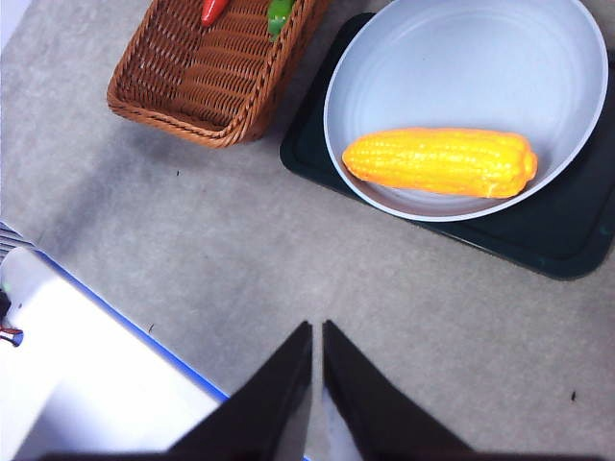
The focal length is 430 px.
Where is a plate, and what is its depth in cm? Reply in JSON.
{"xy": [460, 57], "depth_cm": 34.4}
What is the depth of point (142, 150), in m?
0.485
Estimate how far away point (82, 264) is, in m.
0.477
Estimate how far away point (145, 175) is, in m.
0.473
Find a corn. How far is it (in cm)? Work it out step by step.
Position in the image: (440, 161)
Endpoints: (342, 154), (537, 167)
Span in the image = √((537 - 342)² + (167 - 154)²) = 195 px
Actual span ≈ 13.4 cm
Depth = focal length × actual span / span in the image = 430 × 13.4 / 195 = 29.5 cm
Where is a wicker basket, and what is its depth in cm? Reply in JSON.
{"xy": [207, 87], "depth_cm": 45.0}
